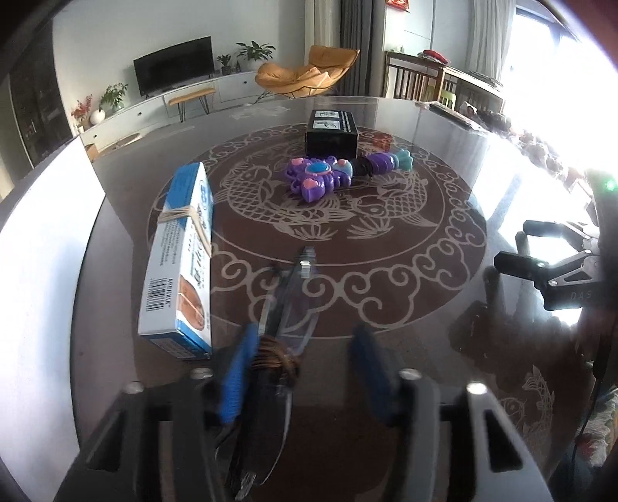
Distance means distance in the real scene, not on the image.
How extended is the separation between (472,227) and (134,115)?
2.85m

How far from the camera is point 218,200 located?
0.21 metres

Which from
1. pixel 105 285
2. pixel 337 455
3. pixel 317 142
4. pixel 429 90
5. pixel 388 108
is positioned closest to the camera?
pixel 337 455

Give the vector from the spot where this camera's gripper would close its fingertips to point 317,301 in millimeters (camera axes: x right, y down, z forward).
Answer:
(9, -13, 12)

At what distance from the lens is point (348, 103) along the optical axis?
43.5 cm

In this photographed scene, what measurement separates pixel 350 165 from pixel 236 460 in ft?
0.76

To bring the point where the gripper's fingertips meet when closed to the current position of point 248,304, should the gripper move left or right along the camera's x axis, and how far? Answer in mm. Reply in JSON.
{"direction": "left", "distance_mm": 33}

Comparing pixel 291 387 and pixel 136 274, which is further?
pixel 136 274

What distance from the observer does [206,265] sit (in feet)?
0.49

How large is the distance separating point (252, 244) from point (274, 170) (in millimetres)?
107

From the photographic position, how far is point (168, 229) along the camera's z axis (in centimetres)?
12.4

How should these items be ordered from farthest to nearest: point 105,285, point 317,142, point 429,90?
point 429,90
point 317,142
point 105,285

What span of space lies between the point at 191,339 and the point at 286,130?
32.0 centimetres

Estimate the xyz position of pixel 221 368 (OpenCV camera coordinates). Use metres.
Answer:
(-0.030, 0.038, 0.077)

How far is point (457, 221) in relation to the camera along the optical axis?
0.618ft

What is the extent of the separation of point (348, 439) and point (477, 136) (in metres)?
0.65

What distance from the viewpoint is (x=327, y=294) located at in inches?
5.70

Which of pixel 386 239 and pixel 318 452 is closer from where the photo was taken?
pixel 318 452

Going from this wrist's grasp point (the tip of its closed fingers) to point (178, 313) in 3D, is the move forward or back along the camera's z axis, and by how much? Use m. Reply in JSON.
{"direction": "back", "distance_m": 0.038}

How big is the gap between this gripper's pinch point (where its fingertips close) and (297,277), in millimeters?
35

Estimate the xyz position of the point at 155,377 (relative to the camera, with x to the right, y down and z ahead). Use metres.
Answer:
(-0.089, 0.068, 0.110)

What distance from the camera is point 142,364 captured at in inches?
4.50

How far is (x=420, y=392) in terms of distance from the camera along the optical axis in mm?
62

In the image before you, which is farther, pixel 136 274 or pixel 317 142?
pixel 317 142

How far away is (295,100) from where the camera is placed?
1.449 feet

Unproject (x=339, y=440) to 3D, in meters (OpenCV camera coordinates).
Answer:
(0.018, 0.087, 0.093)

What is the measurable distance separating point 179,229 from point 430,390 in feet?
0.47
